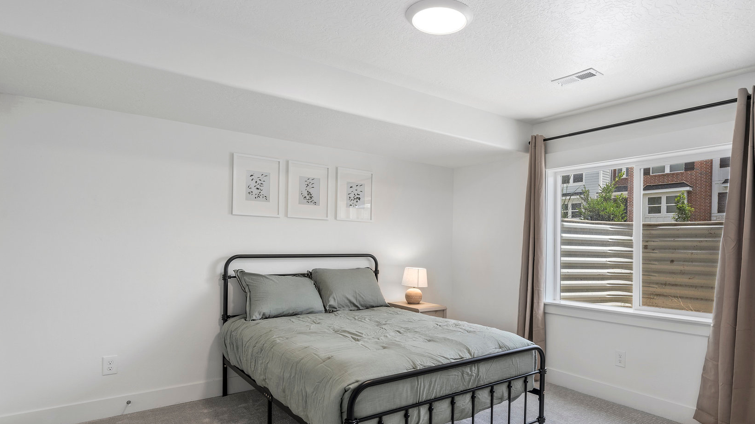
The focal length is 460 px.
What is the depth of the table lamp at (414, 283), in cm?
462.3
